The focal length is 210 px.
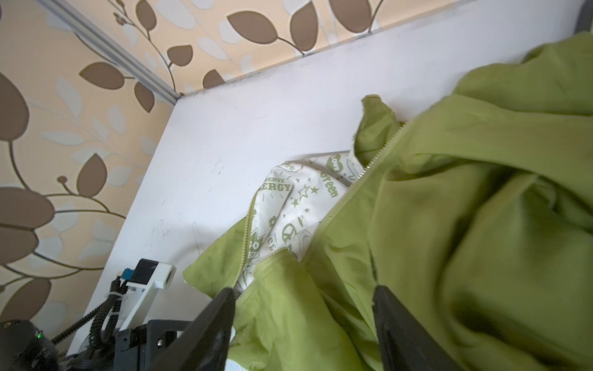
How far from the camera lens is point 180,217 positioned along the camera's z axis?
467mm

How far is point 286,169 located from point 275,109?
0.202m

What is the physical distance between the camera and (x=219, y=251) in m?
0.311

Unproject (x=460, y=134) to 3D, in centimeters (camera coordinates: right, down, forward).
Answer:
(13.8, -3.8, 18.3)

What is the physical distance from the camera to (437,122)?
7.79 inches

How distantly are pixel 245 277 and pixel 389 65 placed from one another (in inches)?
16.27

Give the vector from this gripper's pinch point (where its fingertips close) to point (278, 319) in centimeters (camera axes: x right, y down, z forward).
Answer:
(-2.6, 8.3, 11.8)

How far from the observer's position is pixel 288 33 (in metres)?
0.486

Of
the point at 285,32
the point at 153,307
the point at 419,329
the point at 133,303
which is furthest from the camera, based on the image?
the point at 285,32

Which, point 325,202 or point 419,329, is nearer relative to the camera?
point 419,329

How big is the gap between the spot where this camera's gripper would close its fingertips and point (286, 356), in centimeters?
15.4

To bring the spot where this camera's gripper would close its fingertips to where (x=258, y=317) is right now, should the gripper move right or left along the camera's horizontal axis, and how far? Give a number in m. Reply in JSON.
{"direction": "left", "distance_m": 0.064}

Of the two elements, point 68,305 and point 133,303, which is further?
point 68,305

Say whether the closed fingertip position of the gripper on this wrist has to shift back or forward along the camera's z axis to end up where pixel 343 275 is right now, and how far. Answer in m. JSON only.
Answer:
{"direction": "forward", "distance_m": 0.138}

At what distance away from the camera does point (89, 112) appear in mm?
561

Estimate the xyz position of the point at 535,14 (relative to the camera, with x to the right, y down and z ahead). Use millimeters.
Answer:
(331, -223, 295)

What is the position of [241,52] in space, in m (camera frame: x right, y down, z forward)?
(-0.168, -0.320, 0.551)

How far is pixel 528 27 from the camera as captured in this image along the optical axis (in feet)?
0.958

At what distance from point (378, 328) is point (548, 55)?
0.286 metres

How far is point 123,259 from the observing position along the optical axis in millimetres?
502

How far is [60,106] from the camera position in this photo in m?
0.514

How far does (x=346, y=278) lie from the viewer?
227 millimetres

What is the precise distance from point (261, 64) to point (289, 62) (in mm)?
86

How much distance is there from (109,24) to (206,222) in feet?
1.864

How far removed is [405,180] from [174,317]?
43.5cm

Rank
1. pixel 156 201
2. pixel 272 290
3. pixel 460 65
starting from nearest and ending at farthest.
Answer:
pixel 272 290, pixel 460 65, pixel 156 201

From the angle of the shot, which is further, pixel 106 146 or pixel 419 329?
pixel 106 146
